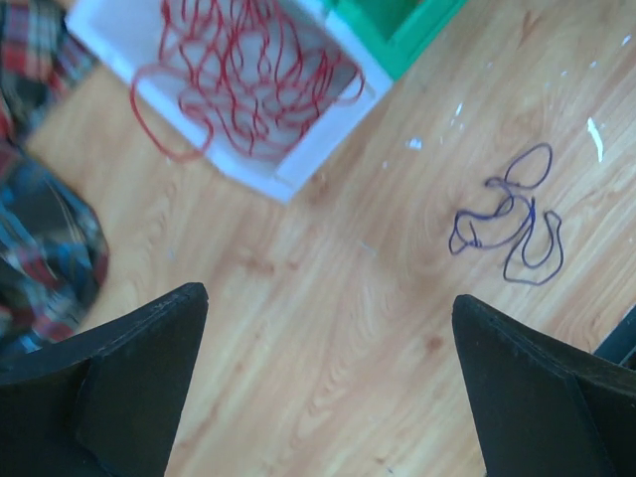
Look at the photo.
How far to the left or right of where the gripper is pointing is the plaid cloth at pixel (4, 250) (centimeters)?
left 27.9 centimeters
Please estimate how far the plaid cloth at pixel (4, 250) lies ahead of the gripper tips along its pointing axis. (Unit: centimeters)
approx. 14.0 centimeters
